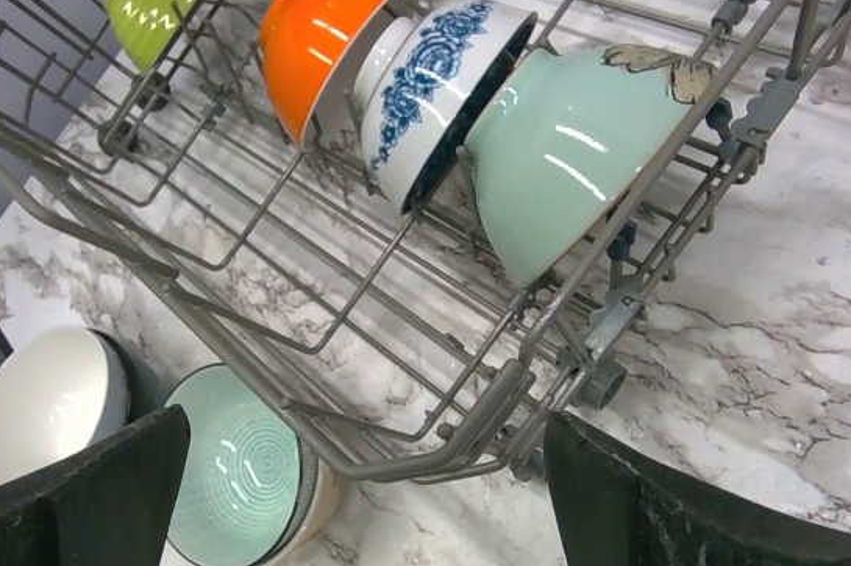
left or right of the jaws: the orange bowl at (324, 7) left
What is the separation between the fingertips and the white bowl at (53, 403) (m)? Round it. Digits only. 0.37
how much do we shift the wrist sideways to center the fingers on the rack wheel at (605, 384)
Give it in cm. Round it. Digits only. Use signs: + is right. +12
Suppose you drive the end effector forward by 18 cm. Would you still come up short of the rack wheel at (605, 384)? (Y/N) N
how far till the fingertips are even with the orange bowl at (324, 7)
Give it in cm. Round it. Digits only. 26
